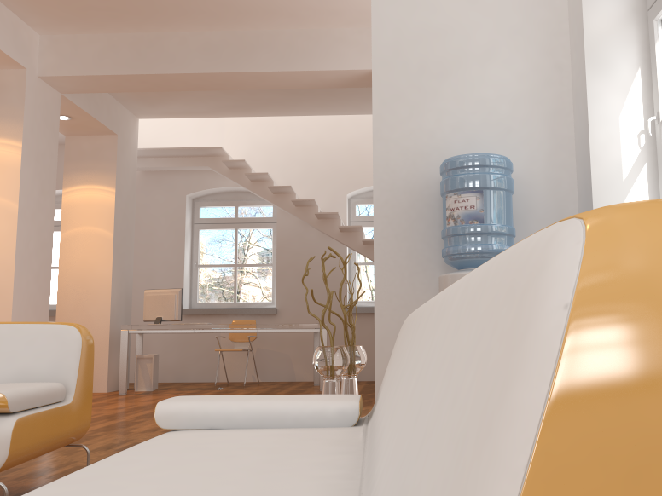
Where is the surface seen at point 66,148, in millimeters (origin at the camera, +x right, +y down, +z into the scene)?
(-3121, -1180, 9095)

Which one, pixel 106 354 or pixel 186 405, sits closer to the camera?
pixel 186 405

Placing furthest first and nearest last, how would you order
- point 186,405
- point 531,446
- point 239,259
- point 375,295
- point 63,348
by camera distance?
point 239,259 → point 375,295 → point 63,348 → point 186,405 → point 531,446

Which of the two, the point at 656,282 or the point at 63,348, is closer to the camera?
the point at 656,282

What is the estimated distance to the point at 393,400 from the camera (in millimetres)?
1187

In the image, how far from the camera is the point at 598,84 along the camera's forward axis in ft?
12.6

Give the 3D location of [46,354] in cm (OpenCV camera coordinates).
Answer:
(-112, 42, 307)

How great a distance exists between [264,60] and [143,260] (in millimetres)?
4817

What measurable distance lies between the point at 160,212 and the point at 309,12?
513 centimetres

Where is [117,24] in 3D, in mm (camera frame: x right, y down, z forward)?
(-1915, -2011, 6836)

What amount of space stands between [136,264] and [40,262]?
3721 mm

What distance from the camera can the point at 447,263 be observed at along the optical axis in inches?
151

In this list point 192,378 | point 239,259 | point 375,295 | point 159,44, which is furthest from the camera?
point 239,259

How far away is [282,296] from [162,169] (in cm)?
239

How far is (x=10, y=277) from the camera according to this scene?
664cm

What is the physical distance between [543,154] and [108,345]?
20.2 feet

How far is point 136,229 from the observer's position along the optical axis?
1089 cm

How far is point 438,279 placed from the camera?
3.83 metres

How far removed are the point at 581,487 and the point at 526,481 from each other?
0.02m

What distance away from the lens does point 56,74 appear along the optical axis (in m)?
7.04

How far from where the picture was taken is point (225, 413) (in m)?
1.97

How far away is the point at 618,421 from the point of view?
289mm

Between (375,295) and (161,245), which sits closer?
(375,295)
